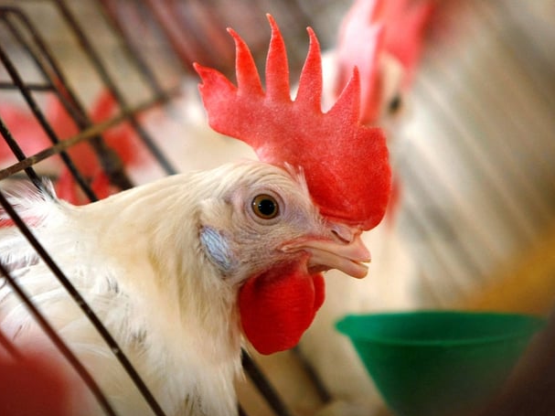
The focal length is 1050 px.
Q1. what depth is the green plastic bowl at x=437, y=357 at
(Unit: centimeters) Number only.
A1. 49.4

